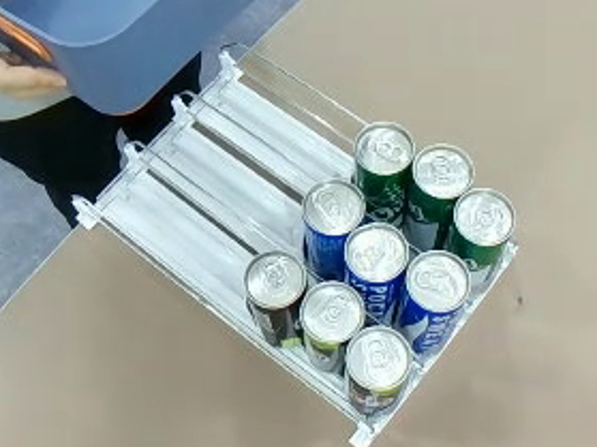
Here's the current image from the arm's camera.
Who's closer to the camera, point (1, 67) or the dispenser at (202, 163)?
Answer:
Point (1, 67)
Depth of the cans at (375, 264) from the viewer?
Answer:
Approximately 603 millimetres
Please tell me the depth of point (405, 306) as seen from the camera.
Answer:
Approximately 616 millimetres
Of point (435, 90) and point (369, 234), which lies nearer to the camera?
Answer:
Point (369, 234)
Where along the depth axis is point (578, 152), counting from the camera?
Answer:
Approximately 795 millimetres
